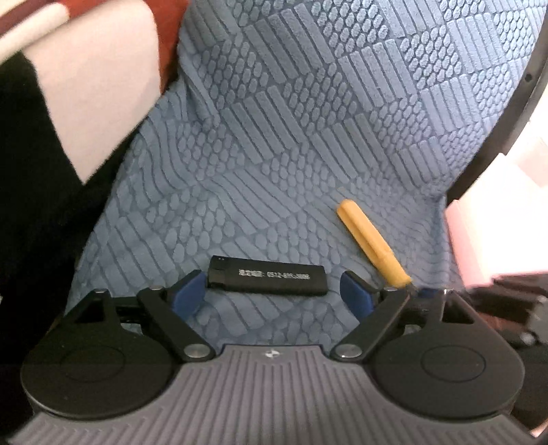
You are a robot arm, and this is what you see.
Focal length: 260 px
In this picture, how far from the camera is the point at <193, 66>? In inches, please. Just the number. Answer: 7.8
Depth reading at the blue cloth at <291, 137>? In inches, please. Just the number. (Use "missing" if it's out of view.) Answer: 9.2
